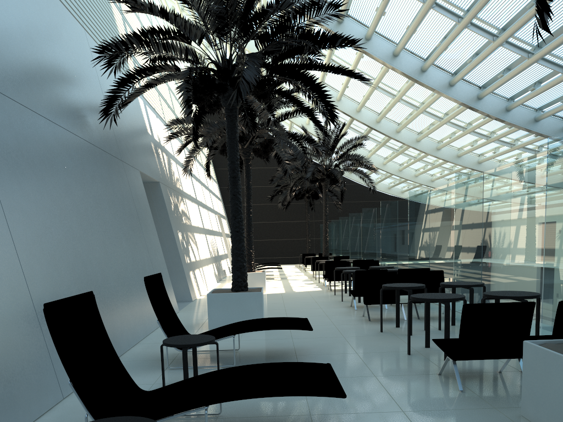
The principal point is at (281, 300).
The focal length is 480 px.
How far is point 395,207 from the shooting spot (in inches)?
555

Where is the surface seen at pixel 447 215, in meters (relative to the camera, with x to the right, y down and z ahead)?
(3.53, -1.80, 10.19)

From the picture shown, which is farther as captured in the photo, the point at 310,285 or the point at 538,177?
the point at 310,285

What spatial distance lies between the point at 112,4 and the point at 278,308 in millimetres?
9078

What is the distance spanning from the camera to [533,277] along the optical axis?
22.8 feet

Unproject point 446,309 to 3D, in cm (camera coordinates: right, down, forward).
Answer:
(202, 11, 587)

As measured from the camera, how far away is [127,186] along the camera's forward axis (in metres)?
9.37

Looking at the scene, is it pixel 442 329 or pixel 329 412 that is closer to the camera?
pixel 329 412

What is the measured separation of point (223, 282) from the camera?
64.1ft

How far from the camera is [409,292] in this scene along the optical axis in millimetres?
7480

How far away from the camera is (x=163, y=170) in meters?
13.5

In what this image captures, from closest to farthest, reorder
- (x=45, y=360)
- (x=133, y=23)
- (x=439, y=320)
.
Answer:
(x=45, y=360) < (x=439, y=320) < (x=133, y=23)

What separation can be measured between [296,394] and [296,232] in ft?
101

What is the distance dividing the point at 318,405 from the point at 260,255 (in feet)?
96.8

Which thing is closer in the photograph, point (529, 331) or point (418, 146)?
point (529, 331)

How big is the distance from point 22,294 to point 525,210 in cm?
671

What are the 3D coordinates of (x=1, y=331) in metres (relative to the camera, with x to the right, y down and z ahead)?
(-2.40, 0.26, 4.10)

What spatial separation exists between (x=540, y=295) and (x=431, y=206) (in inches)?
219

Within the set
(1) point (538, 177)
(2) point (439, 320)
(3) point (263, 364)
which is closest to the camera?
(3) point (263, 364)

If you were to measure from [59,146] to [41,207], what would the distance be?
145 centimetres

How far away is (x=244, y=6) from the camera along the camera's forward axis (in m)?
8.18

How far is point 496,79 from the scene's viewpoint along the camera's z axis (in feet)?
45.5

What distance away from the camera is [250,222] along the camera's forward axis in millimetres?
14732
